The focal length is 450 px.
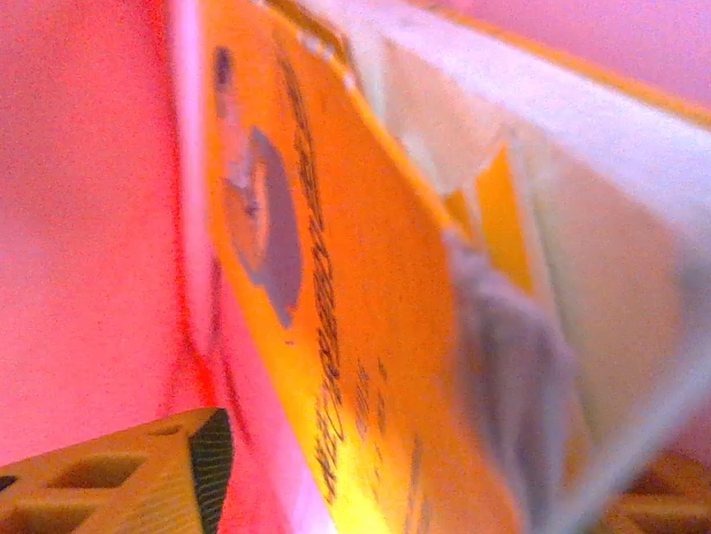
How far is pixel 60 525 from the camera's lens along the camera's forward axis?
0.061 meters

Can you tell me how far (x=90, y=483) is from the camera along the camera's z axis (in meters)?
0.072

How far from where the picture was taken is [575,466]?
0.057 metres

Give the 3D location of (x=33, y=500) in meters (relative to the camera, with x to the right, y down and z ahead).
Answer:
(-0.042, 0.031, 0.059)

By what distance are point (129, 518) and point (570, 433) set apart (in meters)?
0.057

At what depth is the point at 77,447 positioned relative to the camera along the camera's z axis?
0.073m

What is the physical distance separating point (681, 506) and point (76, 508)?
8.0 centimetres

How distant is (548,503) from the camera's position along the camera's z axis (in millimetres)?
58

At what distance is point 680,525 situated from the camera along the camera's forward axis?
58 mm

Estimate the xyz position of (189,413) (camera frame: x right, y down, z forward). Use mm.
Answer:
(-33, 29, 88)

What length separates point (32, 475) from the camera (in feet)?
0.214

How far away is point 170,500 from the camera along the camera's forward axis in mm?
68

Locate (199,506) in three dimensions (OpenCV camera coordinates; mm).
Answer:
(-28, 43, 80)

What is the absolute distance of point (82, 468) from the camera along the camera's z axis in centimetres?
7.0
